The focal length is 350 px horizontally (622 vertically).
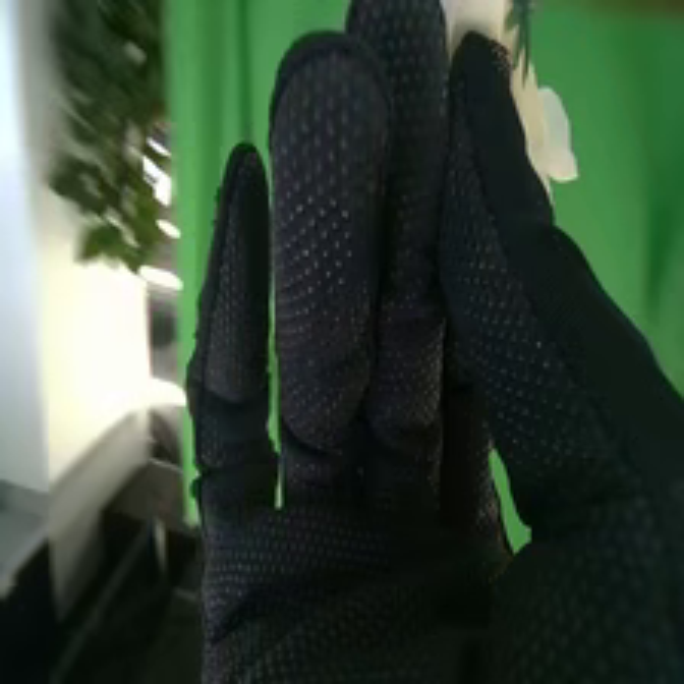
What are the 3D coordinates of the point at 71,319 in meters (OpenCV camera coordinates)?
(-2.070, -0.088, 2.585)

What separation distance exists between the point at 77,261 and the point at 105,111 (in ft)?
2.182

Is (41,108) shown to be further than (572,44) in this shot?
Yes

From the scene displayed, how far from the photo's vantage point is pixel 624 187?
1.005 metres

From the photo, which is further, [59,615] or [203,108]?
[59,615]

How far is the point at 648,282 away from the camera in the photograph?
3.386 ft

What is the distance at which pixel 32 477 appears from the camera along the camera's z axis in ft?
8.194

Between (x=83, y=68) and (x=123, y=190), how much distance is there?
0.487 meters

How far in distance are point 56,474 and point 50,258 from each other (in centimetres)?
91.9

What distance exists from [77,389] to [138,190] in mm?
1018

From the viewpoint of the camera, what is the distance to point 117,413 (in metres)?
3.144

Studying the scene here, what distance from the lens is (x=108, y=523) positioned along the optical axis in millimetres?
2922

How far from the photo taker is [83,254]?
247.3 centimetres

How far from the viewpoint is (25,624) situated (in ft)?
7.699

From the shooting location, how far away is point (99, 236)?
250.4 centimetres

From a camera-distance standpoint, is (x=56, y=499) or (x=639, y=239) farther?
(x=56, y=499)

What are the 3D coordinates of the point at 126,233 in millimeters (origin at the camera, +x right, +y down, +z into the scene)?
(-1649, -451, 2582)
